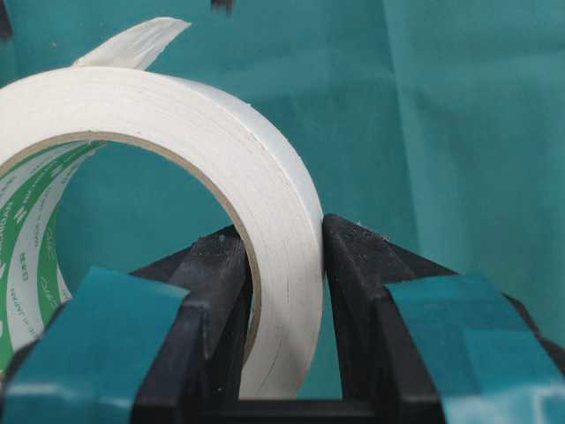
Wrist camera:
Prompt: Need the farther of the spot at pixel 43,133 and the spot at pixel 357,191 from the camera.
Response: The spot at pixel 357,191.

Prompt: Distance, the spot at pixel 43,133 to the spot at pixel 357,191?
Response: 10.1 inches.

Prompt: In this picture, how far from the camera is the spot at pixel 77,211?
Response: 14.2 inches.

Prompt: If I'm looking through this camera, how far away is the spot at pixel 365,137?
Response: 14.0 inches.

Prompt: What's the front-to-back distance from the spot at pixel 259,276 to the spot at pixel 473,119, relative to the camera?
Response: 8.8 inches.

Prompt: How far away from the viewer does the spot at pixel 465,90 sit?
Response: 13.9 inches.

